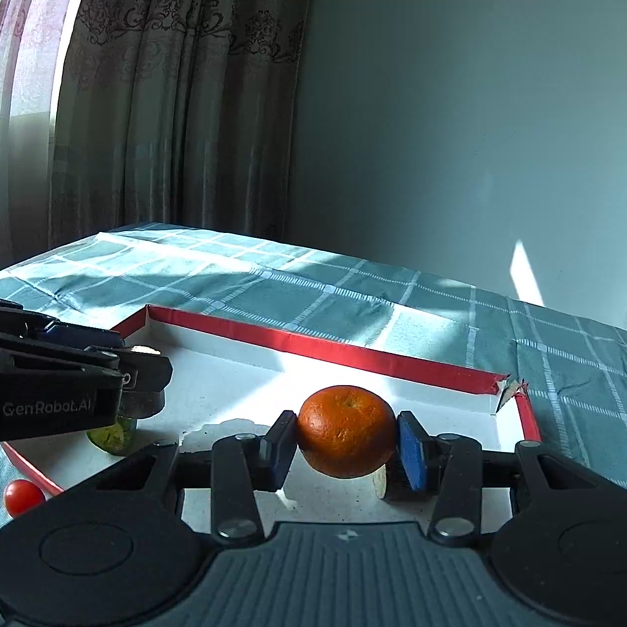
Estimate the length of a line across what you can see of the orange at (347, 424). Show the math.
Real size ≈ 3.5 cm
Edges: (347, 385), (347, 478)
Apparent size = 478 − 385 = 93 px
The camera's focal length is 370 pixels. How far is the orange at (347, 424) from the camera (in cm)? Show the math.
Distance = focal length × real size ÷ apparent size = 370 × 3.5 ÷ 93 = 13.9 cm
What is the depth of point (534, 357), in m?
0.373
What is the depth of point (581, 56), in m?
0.630
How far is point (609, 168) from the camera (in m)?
0.707
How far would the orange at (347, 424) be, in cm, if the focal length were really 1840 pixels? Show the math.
Distance = focal length × real size ÷ apparent size = 1840 × 3.5 ÷ 93 = 69.2 cm
